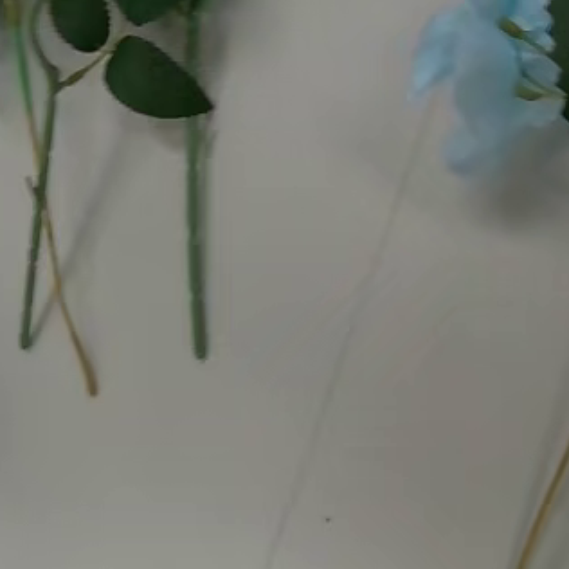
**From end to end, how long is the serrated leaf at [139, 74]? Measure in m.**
0.045 m

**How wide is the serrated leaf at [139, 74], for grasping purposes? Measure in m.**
0.029 m

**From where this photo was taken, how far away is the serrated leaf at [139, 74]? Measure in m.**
0.336 m

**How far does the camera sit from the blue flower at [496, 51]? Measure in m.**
0.220 m

